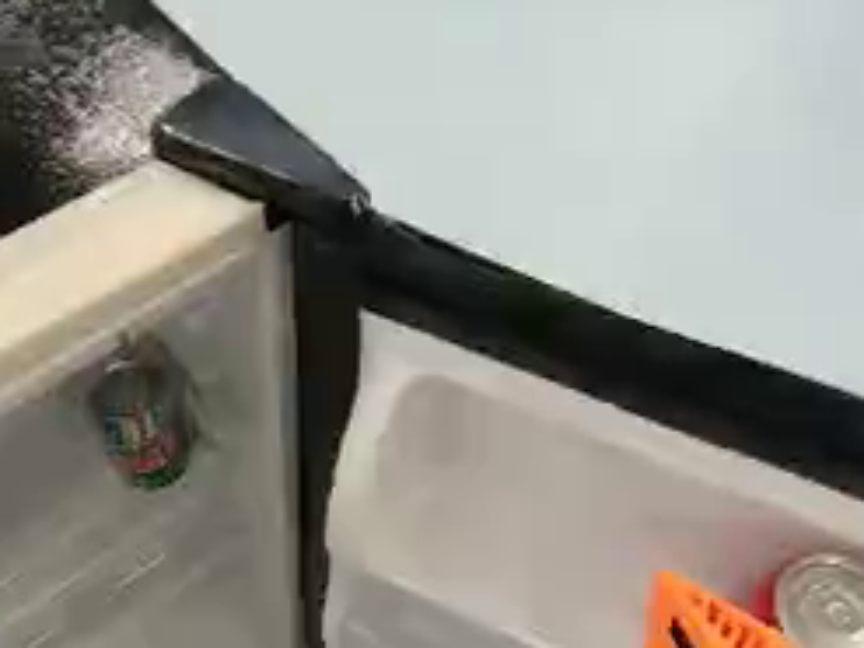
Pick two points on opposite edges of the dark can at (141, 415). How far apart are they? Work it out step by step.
Physical size ≈ 7.4 cm
Endpoints: (98, 430), (191, 399)
Size in pixels = √((191 − 98)² + (430 − 399)²) = 98 px
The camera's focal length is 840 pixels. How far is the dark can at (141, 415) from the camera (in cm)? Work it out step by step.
Depth = focal length × physical size ÷ size in pixels = 840 × 7.4 ÷ 98 = 63.4 cm
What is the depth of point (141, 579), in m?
0.755
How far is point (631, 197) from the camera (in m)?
1.443
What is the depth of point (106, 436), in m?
0.626
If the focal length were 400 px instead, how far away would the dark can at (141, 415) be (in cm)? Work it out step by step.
Depth = focal length × physical size ÷ size in pixels = 400 × 7.4 ÷ 98 = 30.2 cm
